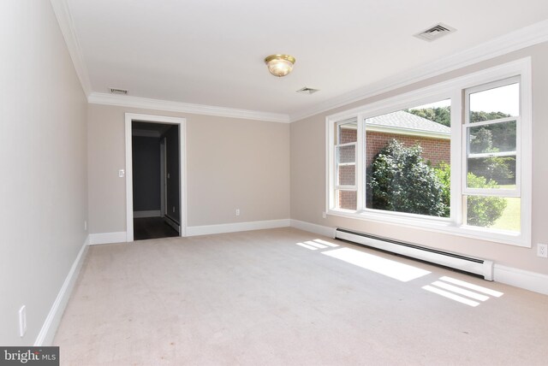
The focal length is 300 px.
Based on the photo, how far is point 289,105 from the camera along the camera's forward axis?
5.75 m

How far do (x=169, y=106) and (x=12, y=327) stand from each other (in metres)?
4.63

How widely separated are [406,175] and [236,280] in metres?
2.87

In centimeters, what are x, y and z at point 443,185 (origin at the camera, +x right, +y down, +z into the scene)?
(215, 4, 386)

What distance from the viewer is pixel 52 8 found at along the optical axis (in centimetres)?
231

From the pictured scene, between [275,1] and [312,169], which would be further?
[312,169]

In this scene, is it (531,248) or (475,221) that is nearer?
(531,248)

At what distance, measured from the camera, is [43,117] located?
6.57 feet

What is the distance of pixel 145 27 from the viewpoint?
9.18ft

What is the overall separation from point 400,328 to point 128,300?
7.47 feet

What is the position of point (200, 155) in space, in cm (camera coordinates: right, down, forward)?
(-139, -53, 575)

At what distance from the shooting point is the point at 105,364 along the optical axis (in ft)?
5.84

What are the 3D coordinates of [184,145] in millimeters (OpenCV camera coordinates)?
(-1656, -689, 5609)

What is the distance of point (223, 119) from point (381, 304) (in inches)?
178

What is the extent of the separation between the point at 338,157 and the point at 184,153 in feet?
9.31

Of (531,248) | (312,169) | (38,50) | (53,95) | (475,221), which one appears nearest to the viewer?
(38,50)

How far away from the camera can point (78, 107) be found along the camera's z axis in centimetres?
381

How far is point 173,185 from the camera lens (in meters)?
7.14

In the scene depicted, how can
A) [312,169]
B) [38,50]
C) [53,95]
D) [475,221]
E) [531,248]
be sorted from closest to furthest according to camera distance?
[38,50] → [53,95] → [531,248] → [475,221] → [312,169]

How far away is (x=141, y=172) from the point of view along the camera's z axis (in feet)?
28.5

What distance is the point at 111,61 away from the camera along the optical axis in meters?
3.56

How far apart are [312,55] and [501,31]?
182 cm

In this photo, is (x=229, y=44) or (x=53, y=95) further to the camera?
(x=229, y=44)
